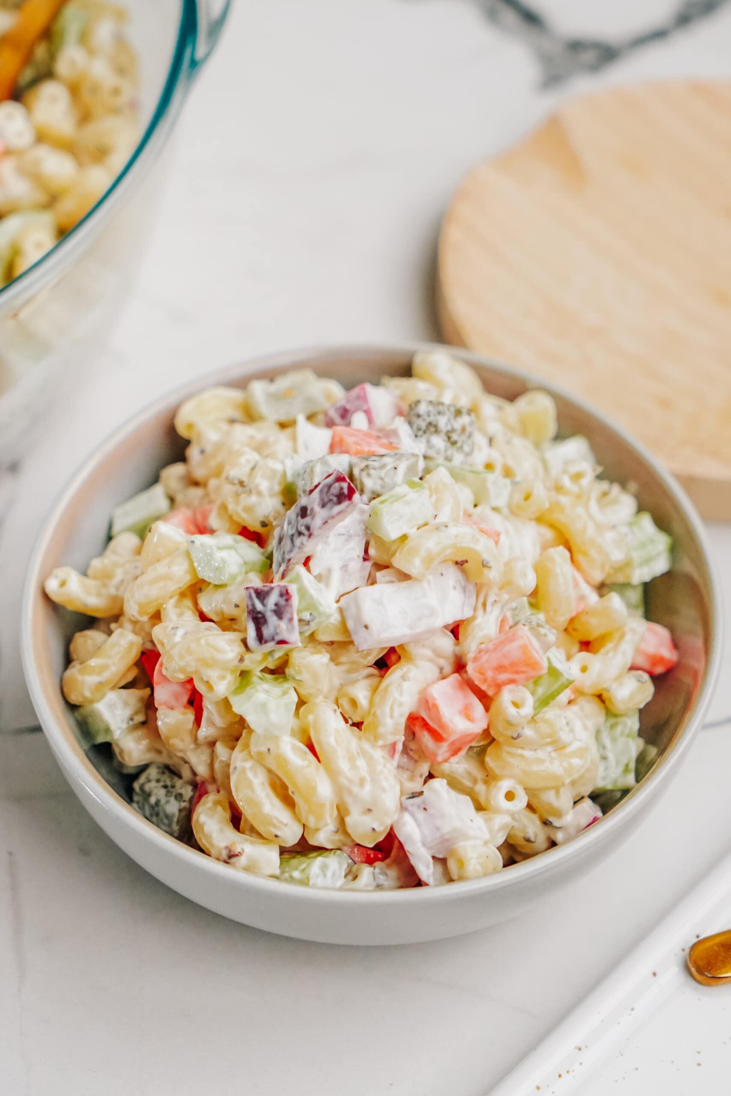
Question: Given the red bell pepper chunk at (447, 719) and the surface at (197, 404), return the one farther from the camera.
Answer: surface at (197, 404)

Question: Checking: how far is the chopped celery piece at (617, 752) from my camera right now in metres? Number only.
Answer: 0.356

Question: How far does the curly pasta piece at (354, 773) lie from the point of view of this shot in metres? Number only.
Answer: 0.326

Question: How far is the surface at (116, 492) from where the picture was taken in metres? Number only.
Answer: 0.392

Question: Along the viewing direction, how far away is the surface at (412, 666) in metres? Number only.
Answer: 0.337

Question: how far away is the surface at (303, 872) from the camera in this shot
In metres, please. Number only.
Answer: 0.326

